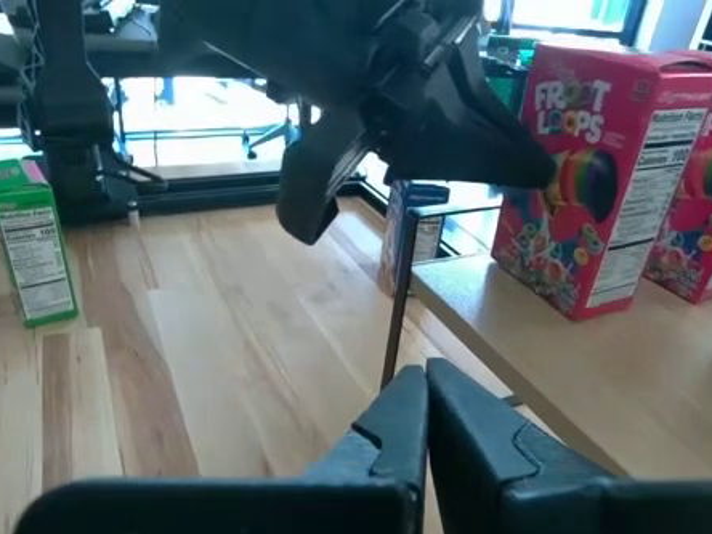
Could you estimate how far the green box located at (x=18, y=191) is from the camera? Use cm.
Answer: Depth: 39.2 cm.
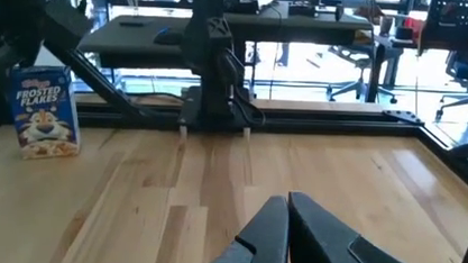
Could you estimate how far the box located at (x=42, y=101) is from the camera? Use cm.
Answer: Depth: 48.7 cm.
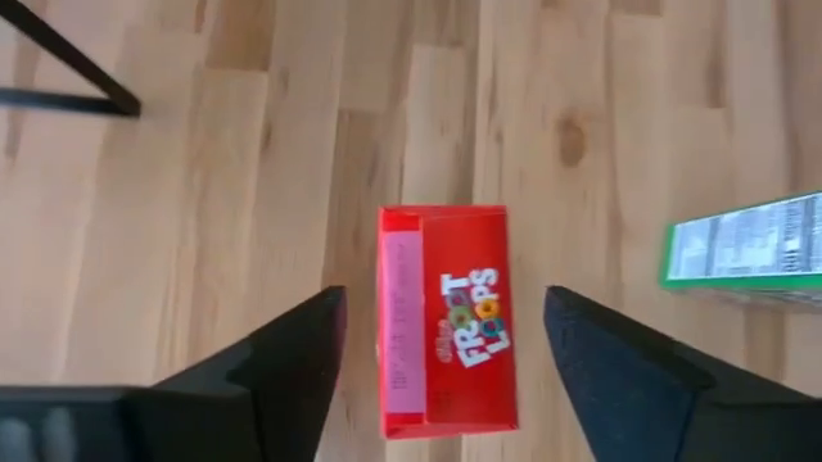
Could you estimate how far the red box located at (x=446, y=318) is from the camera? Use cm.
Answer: Depth: 12.7 cm.
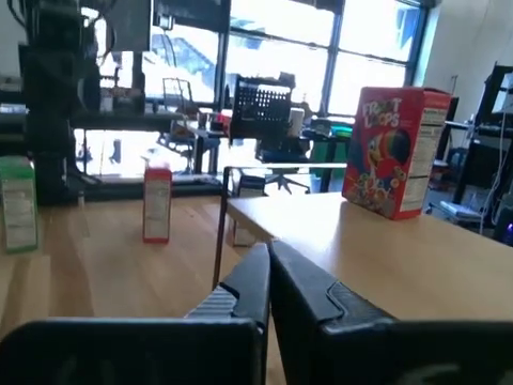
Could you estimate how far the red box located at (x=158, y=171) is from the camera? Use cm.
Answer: Depth: 54.0 cm.
